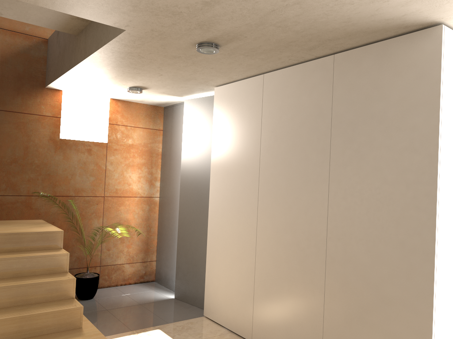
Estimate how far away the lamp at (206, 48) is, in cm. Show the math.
Opposite edges: (196, 46), (219, 48)
True size ≈ 17.6 cm
Apparent size = sqrt((219 - 196)^2 + (48 - 46)^2) = 23 px
Focal length ≈ 390 px
Depth = focal length * true size / apparent size = 390 * 17.6 / 23 = 298.4 cm
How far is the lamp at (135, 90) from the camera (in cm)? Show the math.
Opposite edges: (127, 90), (142, 90)
True size ≈ 17.4 cm
Apparent size = 142 - 127 = 15 px
Depth = focal length * true size / apparent size = 390 * 17.4 / 15 = 452.4 cm
